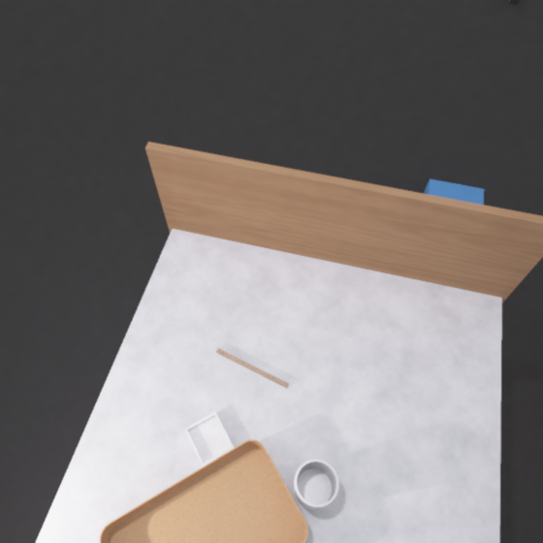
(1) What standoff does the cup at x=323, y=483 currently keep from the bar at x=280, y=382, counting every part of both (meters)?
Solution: 0.174
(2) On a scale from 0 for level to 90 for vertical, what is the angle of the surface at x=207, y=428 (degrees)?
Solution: 1
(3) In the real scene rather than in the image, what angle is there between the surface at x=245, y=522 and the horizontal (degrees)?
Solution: 0
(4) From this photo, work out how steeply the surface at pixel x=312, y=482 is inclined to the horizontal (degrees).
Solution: 0
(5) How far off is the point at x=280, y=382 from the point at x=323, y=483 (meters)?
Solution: 0.228
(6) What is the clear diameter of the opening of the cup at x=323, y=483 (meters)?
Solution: 0.077
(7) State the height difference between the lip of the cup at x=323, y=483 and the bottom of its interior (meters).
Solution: 0.071
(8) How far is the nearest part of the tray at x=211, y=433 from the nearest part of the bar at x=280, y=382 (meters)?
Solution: 0.123
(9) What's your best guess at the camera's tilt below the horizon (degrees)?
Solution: 59
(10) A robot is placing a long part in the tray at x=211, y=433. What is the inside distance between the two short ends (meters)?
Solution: 0.078
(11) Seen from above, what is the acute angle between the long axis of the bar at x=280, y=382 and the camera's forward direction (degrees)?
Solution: 63
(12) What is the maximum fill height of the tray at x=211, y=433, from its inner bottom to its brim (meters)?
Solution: 0.010
